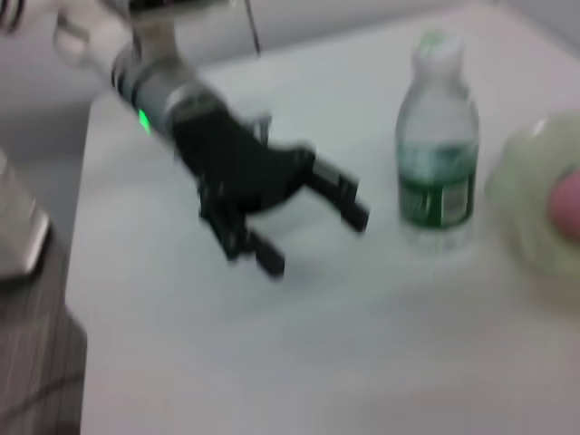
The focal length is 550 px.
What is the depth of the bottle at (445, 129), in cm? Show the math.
Physical span: about 5.5 cm
Opposite edges: (396, 129), (478, 129)
Apparent span = 478 - 396 = 82 px
Distance = focal length * physical span / apparent span = 550 * 5.5 / 82 = 36.9 cm
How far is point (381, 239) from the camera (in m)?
0.471
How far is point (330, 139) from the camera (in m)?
0.599
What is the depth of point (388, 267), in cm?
44.7
